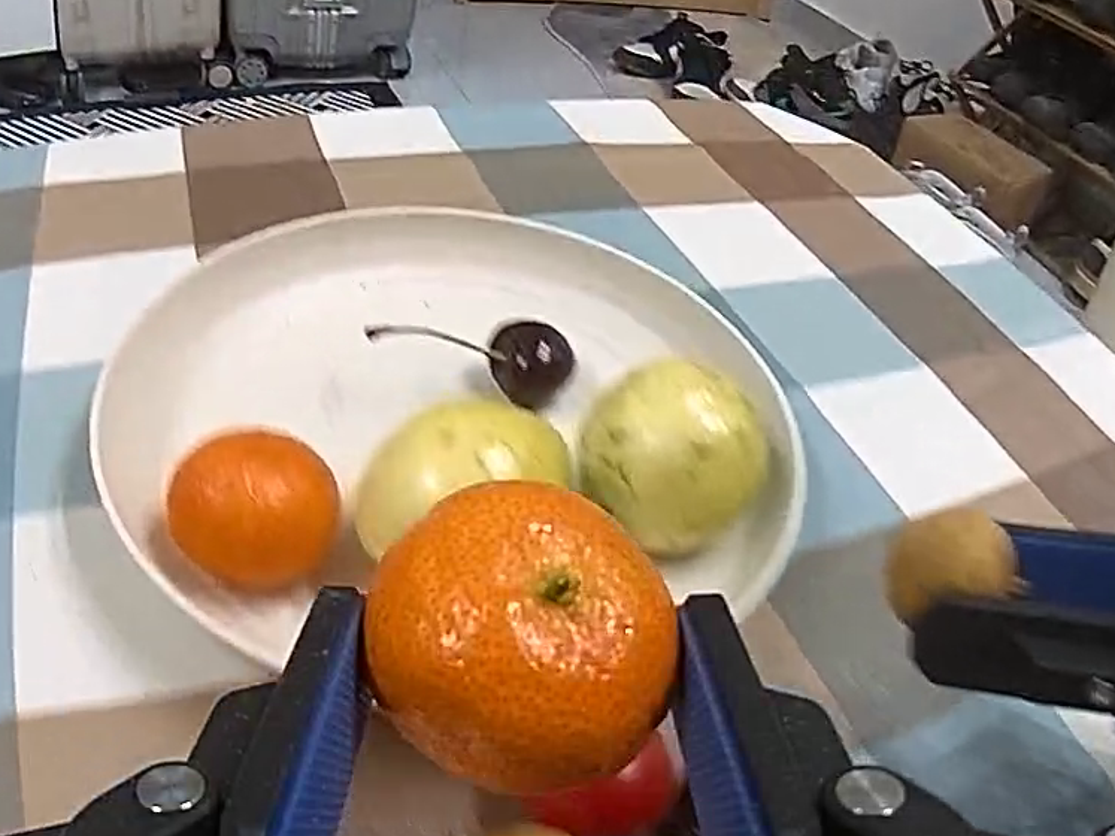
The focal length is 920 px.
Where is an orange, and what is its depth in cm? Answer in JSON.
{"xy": [515, 623], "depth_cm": 10.2}
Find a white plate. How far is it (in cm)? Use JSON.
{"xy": [258, 339], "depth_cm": 28.8}
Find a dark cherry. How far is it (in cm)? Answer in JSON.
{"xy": [532, 360], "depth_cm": 27.8}
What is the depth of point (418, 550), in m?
0.11
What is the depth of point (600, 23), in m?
2.10
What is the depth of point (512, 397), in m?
0.28
